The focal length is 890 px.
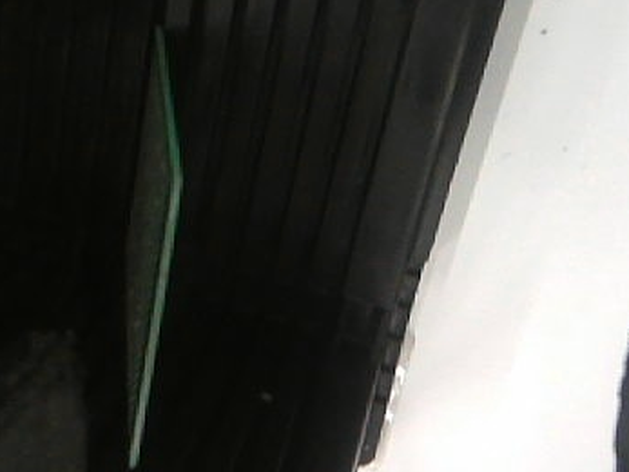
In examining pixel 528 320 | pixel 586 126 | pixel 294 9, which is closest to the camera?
pixel 294 9

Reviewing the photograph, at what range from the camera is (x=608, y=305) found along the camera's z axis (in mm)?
245

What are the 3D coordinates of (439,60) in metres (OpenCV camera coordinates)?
(0.028, -0.039, 0.197)

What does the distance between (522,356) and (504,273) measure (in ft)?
0.086

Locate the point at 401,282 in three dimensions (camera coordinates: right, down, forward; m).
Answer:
(0.022, 0.012, 0.224)

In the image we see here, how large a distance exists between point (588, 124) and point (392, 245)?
61 mm

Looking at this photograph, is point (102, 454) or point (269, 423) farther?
point (269, 423)

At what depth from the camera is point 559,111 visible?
0.228 metres

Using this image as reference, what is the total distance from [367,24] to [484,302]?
0.092 metres

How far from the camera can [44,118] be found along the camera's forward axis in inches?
8.69

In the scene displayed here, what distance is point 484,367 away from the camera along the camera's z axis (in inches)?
10.16

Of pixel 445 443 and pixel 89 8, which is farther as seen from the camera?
pixel 445 443

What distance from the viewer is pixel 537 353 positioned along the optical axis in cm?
25.4

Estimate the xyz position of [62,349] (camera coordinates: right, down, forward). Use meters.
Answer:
(-0.029, 0.013, 0.105)

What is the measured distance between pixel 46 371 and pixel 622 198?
0.176m

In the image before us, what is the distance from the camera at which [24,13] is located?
0.210 metres

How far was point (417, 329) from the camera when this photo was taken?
0.843 feet

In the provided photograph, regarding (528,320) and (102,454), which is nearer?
(102,454)

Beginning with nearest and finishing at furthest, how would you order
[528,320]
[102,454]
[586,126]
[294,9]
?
1. [102,454]
2. [294,9]
3. [586,126]
4. [528,320]

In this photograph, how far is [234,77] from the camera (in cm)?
20.9

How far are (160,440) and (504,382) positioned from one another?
0.372 feet

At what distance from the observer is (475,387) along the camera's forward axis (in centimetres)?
26.1
